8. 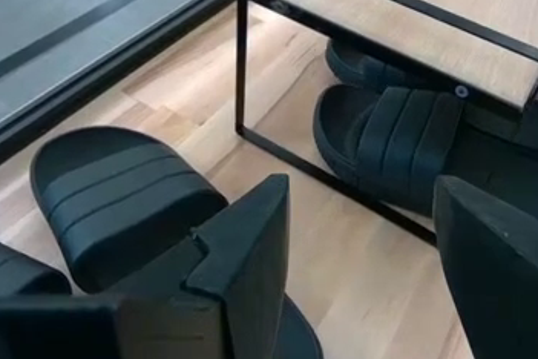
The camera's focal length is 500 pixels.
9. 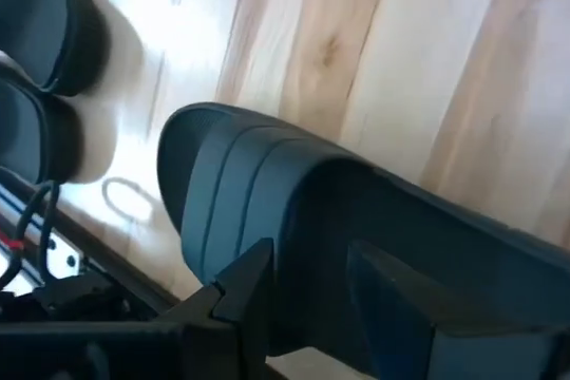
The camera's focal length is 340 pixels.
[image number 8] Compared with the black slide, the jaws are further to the left in the image.
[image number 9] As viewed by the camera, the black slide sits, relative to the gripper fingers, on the left.
